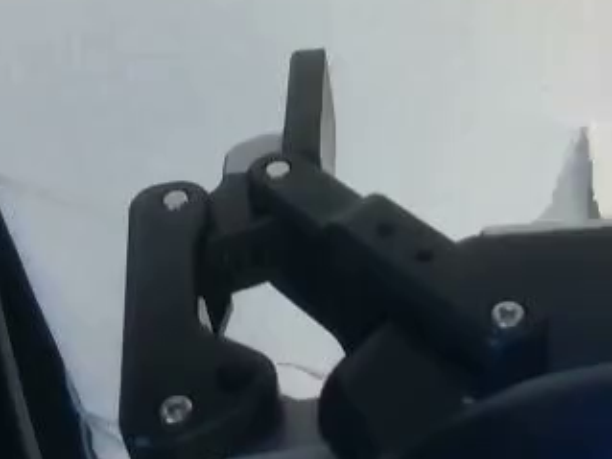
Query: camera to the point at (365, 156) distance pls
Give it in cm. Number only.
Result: 71.5
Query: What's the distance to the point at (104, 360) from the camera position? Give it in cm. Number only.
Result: 89.0
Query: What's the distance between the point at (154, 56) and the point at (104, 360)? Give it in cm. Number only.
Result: 30.2
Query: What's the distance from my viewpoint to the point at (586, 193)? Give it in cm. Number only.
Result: 72.7
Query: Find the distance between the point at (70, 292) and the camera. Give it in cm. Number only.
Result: 83.2
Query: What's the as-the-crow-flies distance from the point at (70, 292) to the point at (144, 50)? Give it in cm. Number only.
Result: 23.3
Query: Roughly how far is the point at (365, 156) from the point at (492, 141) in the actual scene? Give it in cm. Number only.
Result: 7.8
